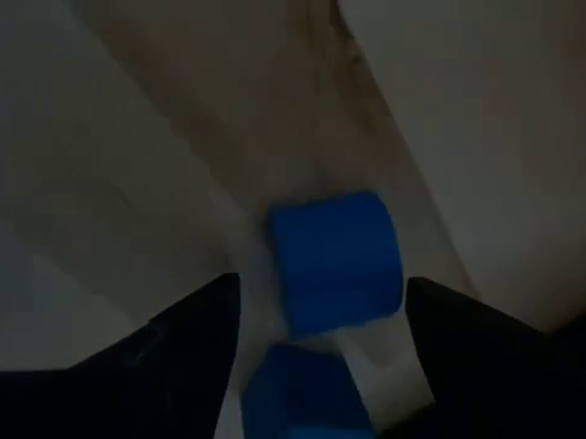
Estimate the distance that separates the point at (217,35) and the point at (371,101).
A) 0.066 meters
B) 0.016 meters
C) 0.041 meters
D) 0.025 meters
C
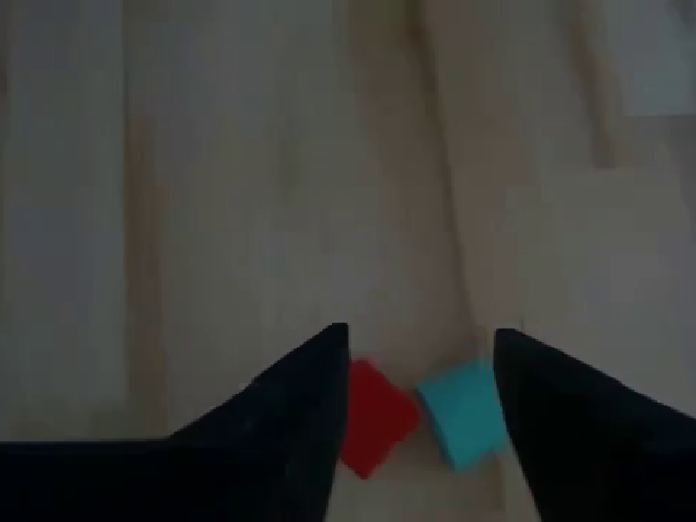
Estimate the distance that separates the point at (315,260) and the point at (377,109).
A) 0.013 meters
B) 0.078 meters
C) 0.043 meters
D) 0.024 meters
B
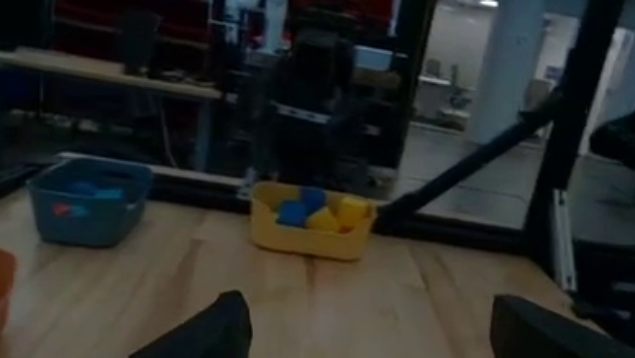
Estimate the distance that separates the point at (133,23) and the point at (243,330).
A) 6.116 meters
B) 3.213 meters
B
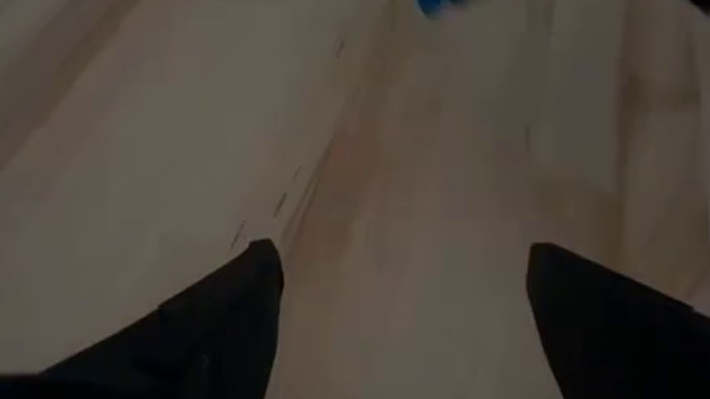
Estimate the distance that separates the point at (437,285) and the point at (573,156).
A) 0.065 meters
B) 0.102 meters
B
